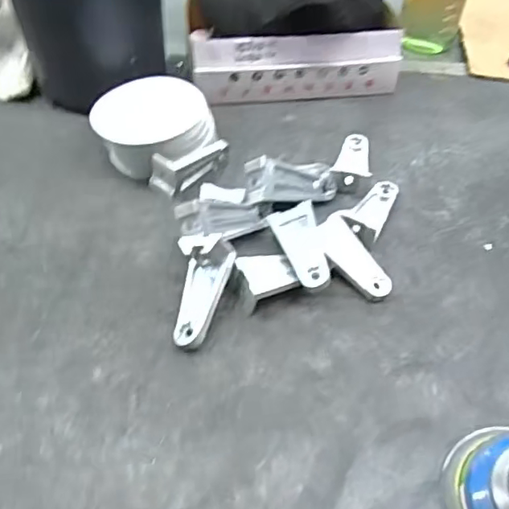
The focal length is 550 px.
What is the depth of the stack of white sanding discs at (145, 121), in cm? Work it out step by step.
Opposite edges: (105, 149), (203, 93)
Actual size: about 12.4 cm
Size in pixels = sqrt((203 - 105)^2 + (149 - 93)^2) = 113 px
Depth = focal length * actual size / size in pixels = 550 * 12.4 / 113 = 60.4 cm
